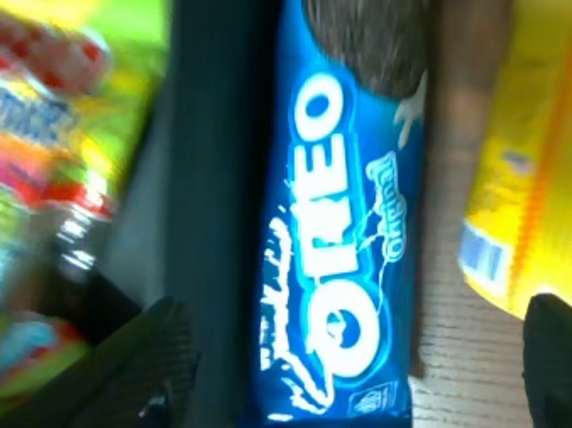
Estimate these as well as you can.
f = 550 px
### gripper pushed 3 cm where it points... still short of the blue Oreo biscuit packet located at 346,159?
Yes.

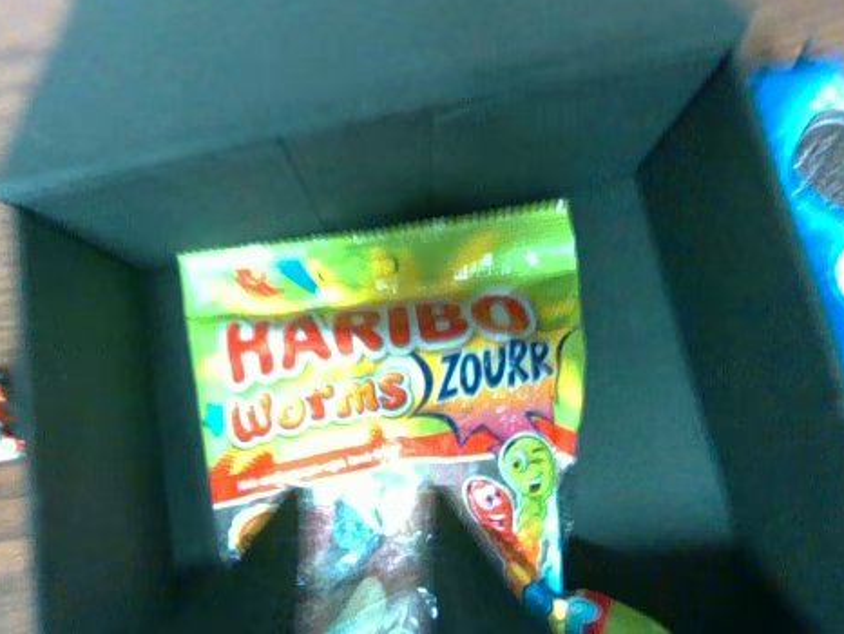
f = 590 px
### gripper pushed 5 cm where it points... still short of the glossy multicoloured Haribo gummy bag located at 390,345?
Yes.

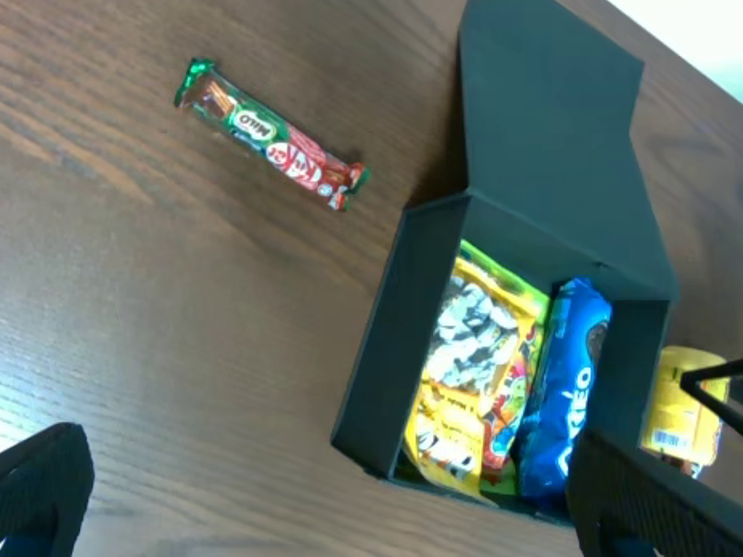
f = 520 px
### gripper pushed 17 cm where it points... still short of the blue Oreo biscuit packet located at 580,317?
Yes.

